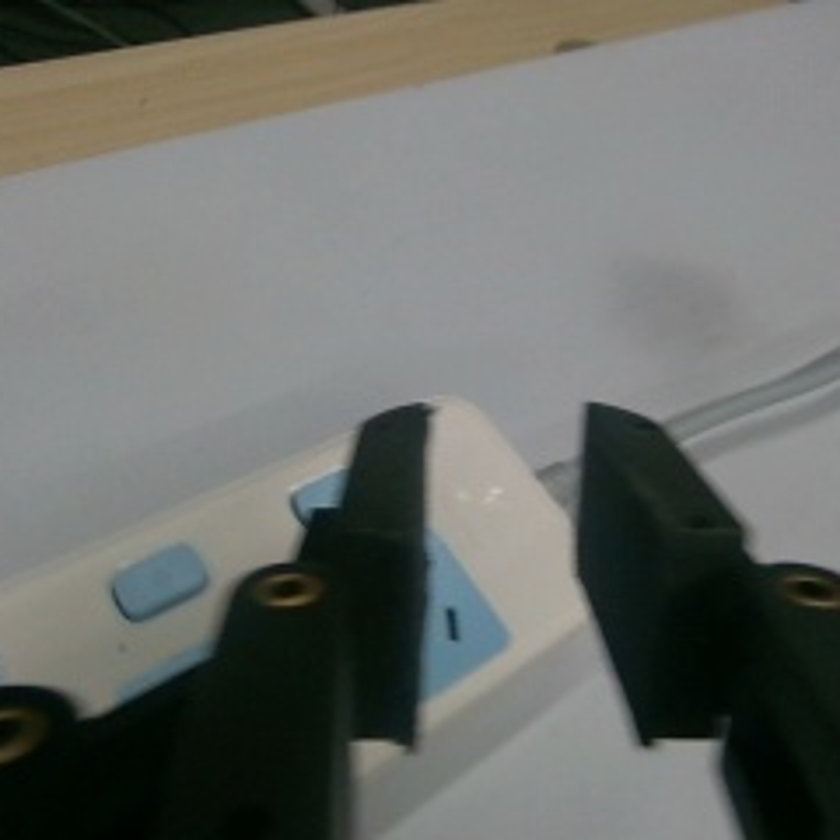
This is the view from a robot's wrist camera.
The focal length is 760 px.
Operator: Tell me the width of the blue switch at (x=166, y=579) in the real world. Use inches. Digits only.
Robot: 0.5
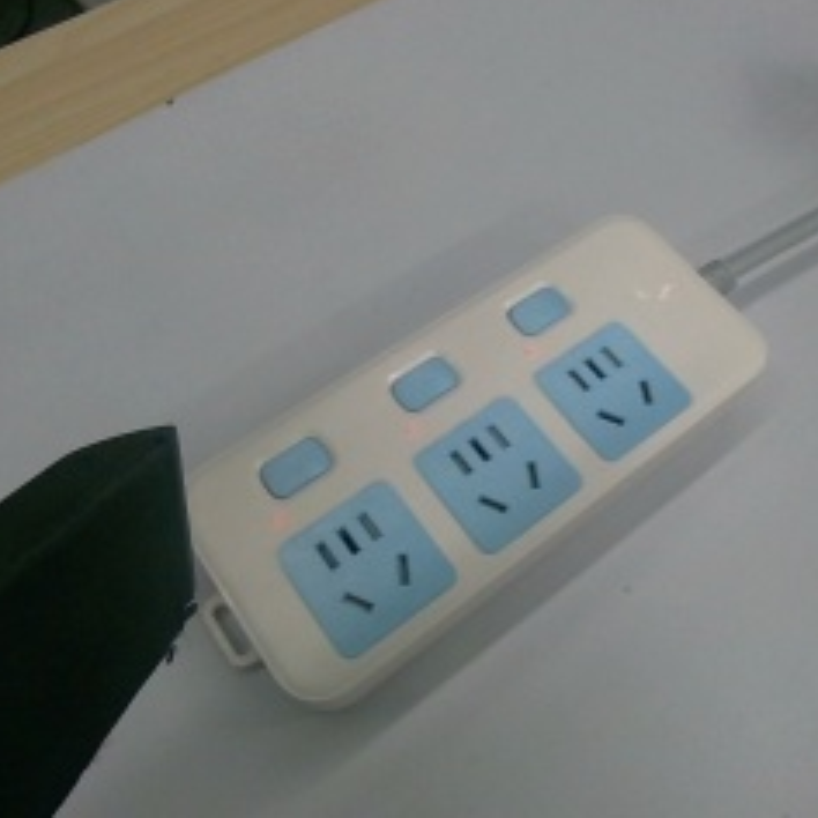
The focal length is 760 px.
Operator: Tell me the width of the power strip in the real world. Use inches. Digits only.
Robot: 2.8
